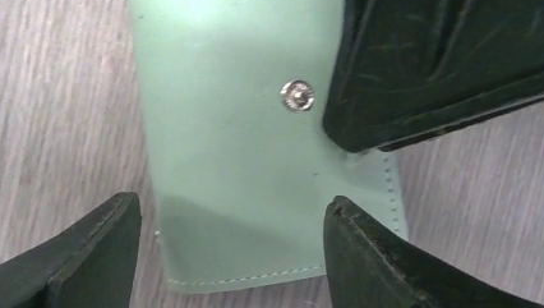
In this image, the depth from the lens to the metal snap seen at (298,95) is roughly 6 in.
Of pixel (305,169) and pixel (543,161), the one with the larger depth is pixel (543,161).
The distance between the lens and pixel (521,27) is 4 in.
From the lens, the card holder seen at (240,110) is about 6 in away.
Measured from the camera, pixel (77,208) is 7 in away.
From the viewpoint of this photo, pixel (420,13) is 4 in away.
